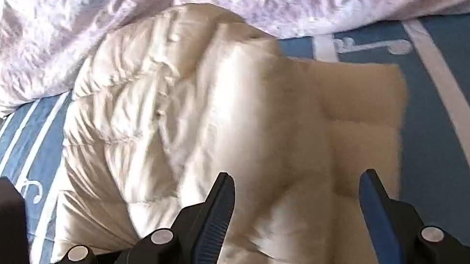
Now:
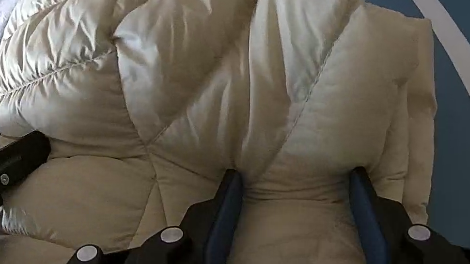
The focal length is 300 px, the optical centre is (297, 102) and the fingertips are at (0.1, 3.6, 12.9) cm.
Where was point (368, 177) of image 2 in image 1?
[379, 179]
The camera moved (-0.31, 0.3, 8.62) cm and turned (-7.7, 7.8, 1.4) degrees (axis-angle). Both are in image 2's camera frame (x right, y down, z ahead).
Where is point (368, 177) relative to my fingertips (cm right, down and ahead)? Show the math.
Same point in image 1: (379, 179)
Lens distortion: too large to triangulate
Depth by eye ≈ 11.0 cm
Right of the camera = (x - centre x) * depth / focal length = (368 - 297) * 11.0 / 300 = 2.6 cm
Down from the camera = (y - centre y) * depth / focal length = (177 - 102) * 11.0 / 300 = 2.8 cm
From the fingertips = (right, down, depth) - fingertips = (2.6, 2.8, 11.0) - (0.1, 3.6, 12.9) = (2.5, -0.8, -1.9) cm
Would the fingertips close on that exact spot? maybe
